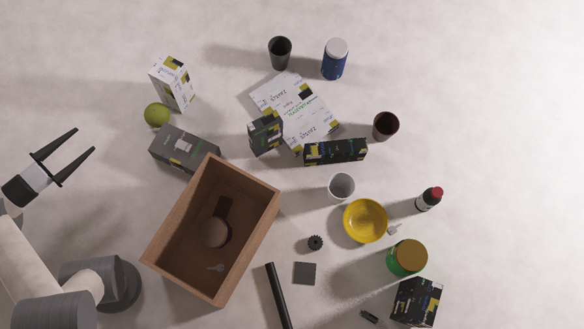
camera-to-cup at x=384, y=126 distance (metres): 1.46
the surface at x=4, y=294 z-depth (metres): 1.29
Euclidean distance the cup at x=384, y=126 to the box at x=172, y=83 (metres): 0.62
depth of the box at x=172, y=83 (metres): 1.29
real distance the surface at x=4, y=294 to the book at x=294, y=109 (metres): 0.92
Distance (the surface at x=450, y=277, the surface at x=290, y=245) (metres): 0.44
